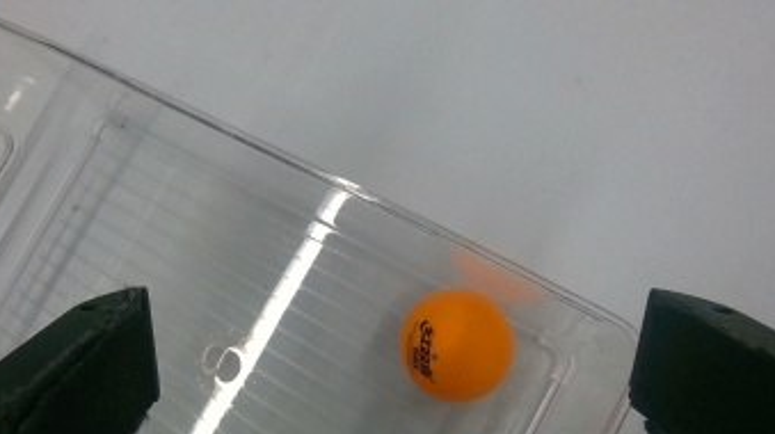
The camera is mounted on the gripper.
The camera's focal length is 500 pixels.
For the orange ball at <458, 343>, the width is 39mm.
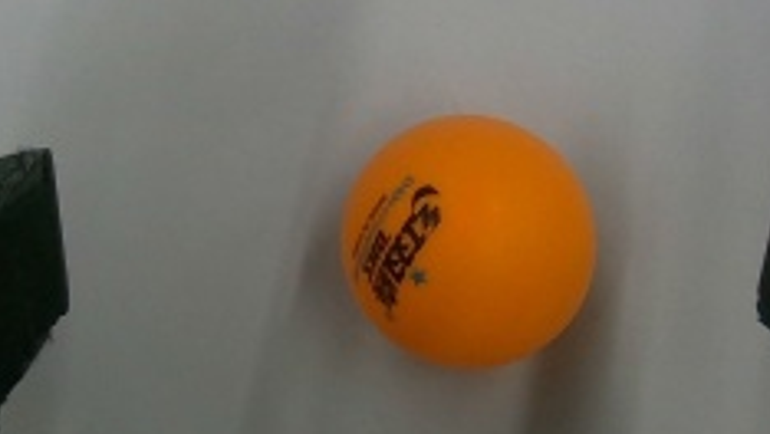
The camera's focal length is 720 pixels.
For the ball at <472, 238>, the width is 40mm.
